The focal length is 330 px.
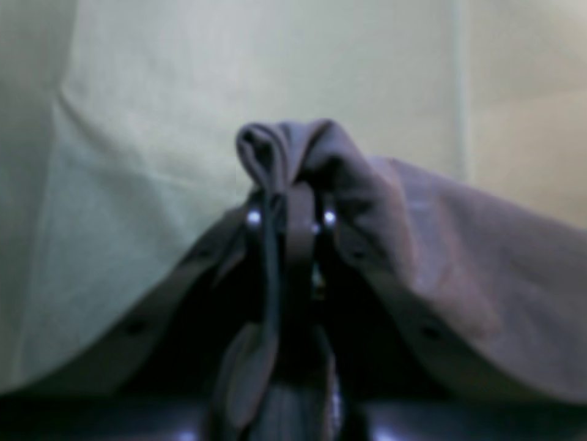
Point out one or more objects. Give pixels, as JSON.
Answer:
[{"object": "t-shirt", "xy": [464, 263]}]

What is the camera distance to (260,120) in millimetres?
190

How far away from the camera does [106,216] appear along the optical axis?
0.522 ft

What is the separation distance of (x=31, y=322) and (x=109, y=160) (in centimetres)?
8.3

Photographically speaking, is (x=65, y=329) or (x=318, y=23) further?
(x=318, y=23)

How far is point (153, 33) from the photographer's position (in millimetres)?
183

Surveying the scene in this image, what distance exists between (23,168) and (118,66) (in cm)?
7.0

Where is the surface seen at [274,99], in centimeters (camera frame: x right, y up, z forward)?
(-1.2, 7.0, 19.4)

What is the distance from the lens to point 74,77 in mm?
166

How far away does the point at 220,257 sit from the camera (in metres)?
0.086

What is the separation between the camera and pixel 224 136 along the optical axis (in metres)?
0.182

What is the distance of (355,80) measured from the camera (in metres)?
0.212

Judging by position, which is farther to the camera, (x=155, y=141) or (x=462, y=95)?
(x=462, y=95)

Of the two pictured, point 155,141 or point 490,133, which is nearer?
point 155,141

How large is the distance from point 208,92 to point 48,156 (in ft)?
0.285

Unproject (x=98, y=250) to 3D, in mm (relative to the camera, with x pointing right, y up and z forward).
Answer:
(-94, -15, 155)

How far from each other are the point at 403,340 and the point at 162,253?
0.132 meters

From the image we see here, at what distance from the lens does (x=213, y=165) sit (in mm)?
177
